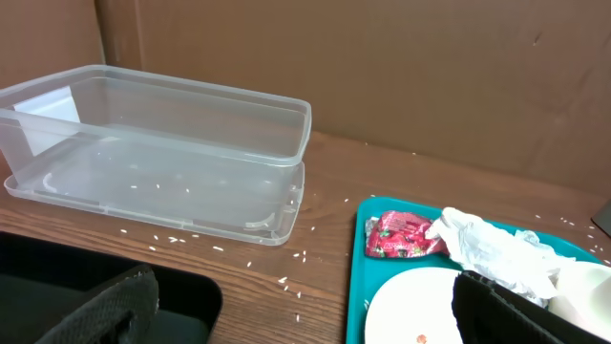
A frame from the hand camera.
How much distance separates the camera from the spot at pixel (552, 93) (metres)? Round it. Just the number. 0.52
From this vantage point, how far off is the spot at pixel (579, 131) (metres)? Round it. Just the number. 0.54
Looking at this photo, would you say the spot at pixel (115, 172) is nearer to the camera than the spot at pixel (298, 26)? Yep.
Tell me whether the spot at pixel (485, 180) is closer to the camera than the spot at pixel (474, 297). Nope.
